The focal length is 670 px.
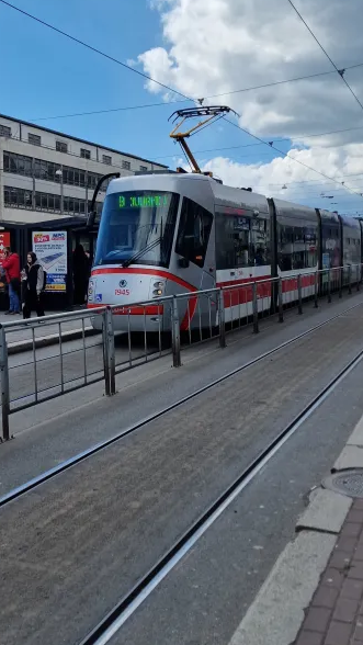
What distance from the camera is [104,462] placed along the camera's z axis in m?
5.64

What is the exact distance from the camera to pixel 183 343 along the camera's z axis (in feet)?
39.0

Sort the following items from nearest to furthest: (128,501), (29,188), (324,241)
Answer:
1. (128,501)
2. (324,241)
3. (29,188)

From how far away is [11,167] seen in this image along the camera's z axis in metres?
64.5

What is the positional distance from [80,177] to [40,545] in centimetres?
7411

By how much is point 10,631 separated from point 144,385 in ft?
18.6

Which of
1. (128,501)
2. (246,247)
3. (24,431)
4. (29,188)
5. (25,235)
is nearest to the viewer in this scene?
(128,501)

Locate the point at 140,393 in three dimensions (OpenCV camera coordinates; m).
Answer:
(-0.51, 0.88, 8.35)

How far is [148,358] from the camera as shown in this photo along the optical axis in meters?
9.97

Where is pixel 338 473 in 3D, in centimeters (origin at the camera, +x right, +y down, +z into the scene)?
(121, 116, 523)

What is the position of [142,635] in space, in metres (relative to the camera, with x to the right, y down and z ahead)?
(-0.19, 1.46, 3.16)

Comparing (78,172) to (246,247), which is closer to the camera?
(246,247)

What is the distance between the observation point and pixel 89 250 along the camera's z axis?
19198mm

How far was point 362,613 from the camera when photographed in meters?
3.17

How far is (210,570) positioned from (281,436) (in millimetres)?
2677

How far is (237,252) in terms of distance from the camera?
14727mm

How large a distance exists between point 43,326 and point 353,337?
773 centimetres

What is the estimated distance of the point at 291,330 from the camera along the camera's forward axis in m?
14.4

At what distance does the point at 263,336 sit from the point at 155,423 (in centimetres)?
712

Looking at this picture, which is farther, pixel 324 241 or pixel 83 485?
pixel 324 241

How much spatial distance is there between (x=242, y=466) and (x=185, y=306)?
590 centimetres

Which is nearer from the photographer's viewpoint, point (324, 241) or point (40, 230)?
point (40, 230)

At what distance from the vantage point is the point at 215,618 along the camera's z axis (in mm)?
3274
